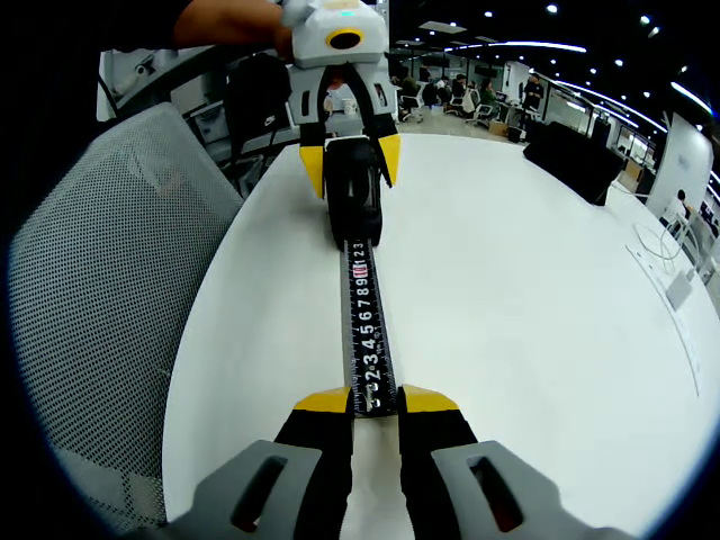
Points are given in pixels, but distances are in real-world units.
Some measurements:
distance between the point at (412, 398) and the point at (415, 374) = 4.5 centimetres
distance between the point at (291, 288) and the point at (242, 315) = 4.6 centimetres
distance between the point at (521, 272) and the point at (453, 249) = 6.8 centimetres
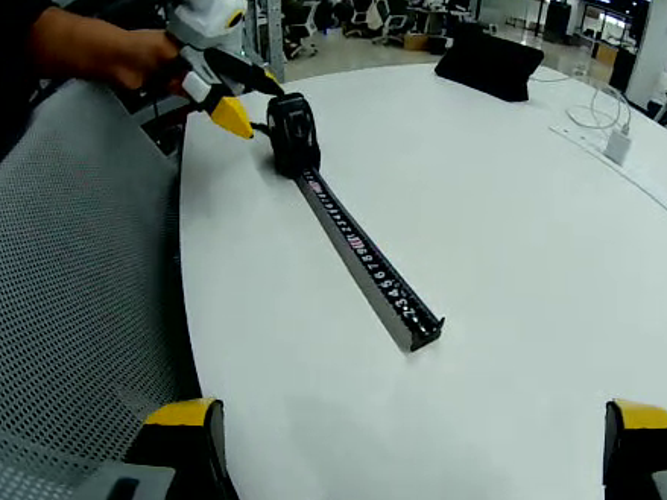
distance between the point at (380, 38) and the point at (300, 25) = 134.8 centimetres
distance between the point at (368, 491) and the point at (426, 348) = 10.3 centimetres
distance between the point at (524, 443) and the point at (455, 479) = 5.0 centimetres
